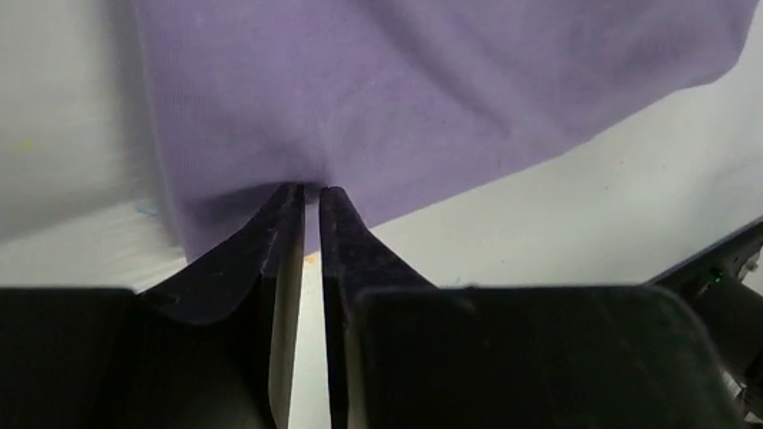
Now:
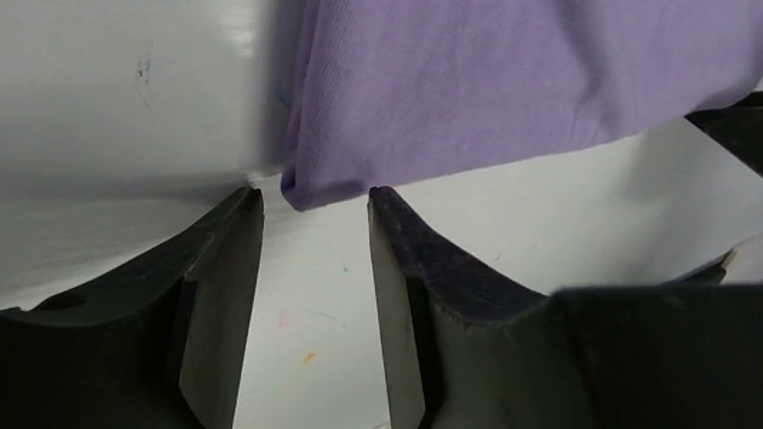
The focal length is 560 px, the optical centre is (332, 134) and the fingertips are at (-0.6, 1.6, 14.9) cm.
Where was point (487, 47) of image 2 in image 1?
[357, 131]
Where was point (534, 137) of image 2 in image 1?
[453, 178]
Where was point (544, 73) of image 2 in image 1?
[435, 137]
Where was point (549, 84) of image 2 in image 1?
[447, 143]
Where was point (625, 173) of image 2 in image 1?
[606, 167]
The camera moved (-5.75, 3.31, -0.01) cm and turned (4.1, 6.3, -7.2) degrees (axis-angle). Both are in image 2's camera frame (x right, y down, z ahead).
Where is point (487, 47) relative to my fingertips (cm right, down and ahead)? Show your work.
In image 1: (357, 131)
Lens distortion: small
Corrected for the turn = (357, 131) rotated by (-4.1, -6.3, 7.2) degrees = (293, 170)
Shift in x = 293 - 487 = -194 px
Pixels from centre = 293 - 332 = -39 px
Depth = (focal length · move right - pixels from centre · move ahead) / shift = (560 · (-5.75) - (-39) · (-0.01)) / (-194) = (-3220 - 0.39) / (-194) = -3220.39 / (-194) = 16.6 cm
Right of the camera = (x - centre x) · depth / focal length = (487 - 332) · 16.6 / 560 = 4.6 cm
Down from the camera = (y - centre y) · depth / focal length = (47 - 134) · 16.6 / 560 = -2.6 cm
Offset = (right, down, depth) - fingertips = (4.6, -2.6, 16.6) - (-0.6, 1.6, 14.9) = (5.2, -4.2, 1.7) cm
Between the fingers? no
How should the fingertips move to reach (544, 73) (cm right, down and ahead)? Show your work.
In image 1: (435, 137)
Lens distortion: small
Corrected for the turn = (435, 137) rotated by (-4.1, -6.3, 7.2) degrees = (369, 186)
Shift in x = 369 - 544 = -175 px
Pixels from centre = 369 - 332 = 37 px
Depth = (focal length · move right - pixels from centre · move ahead) / shift = (560 · (-5.75) - 37 · (-0.01)) / (-175) = (-3220 - (-0.37)) / (-175) = -3219.63 / (-175) = 18.4 cm
Right of the camera = (x - centre x) · depth / focal length = (544 - 332) · 18.4 / 560 = 7.0 cm
Down from the camera = (y - centre y) · depth / focal length = (73 - 134) · 18.4 / 560 = -2.0 cm
Offset = (right, down, depth) - fingertips = (7.0, -2.0, 18.4) - (-0.6, 1.6, 14.9) = (7.6, -3.6, 3.5) cm
Between the fingers? no
